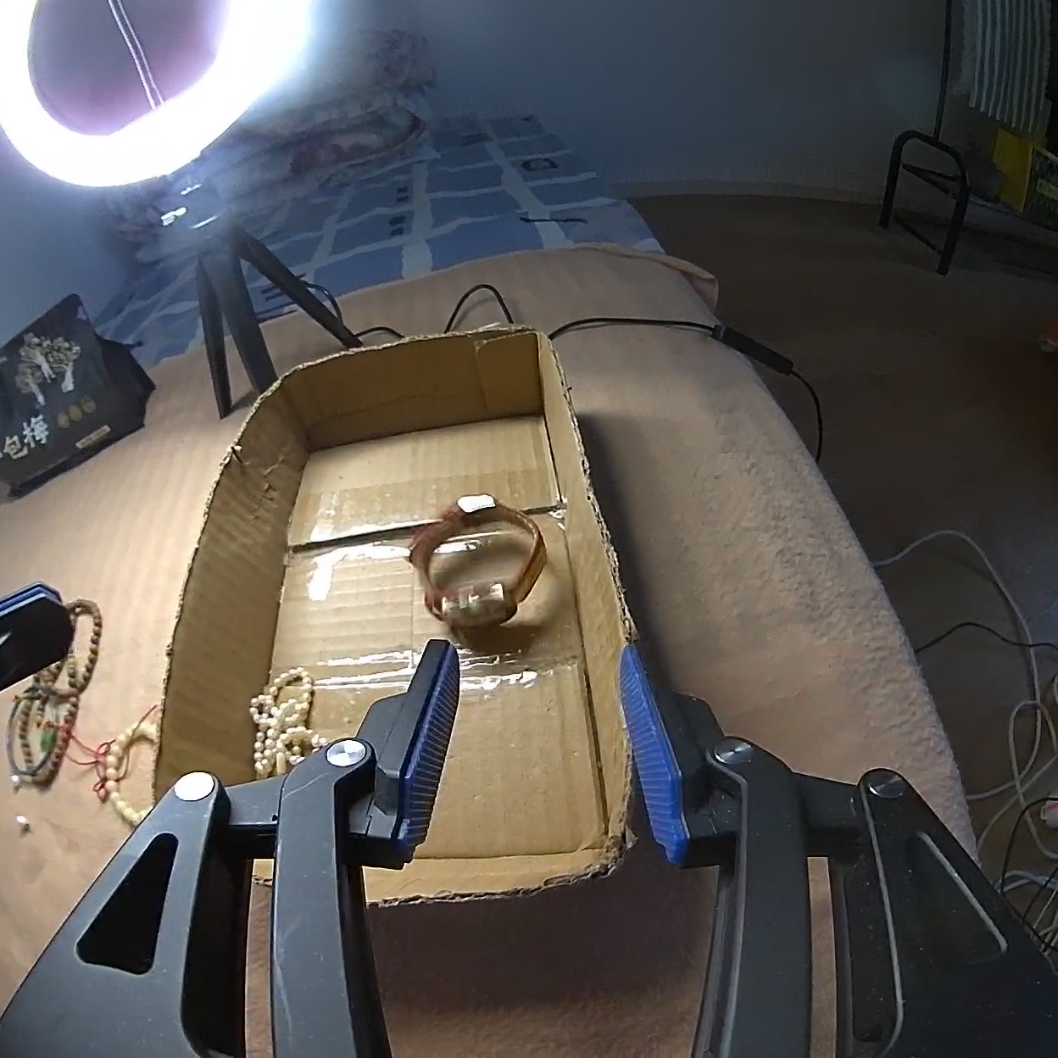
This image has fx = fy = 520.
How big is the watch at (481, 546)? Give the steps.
True span ≈ 6.2 cm
Opposite edges: (441, 619), (504, 505)
Apparent span = √((504 - 441)² + (619 - 505)²) = 130 px
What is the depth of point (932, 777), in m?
0.164
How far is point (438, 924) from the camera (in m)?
0.157
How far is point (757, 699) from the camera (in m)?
0.201
